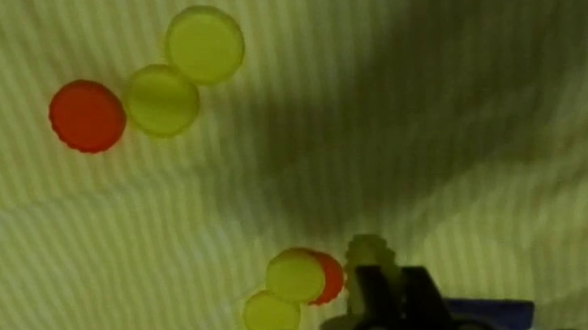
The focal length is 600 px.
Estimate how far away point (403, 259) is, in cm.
30.6
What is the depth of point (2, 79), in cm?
26.1
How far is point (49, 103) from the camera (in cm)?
26.5
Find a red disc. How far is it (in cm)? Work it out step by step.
Pixel: (87, 115)
Endpoints: (62, 88), (112, 145)
Apparent size = sqrt((112 - 62)**2 + (145 - 88)**2) = 76 px
Actual size ~ 3.2 cm
Depth = focal length * actual size / apparent size = 600 * 3.2 / 76 = 25.3 cm
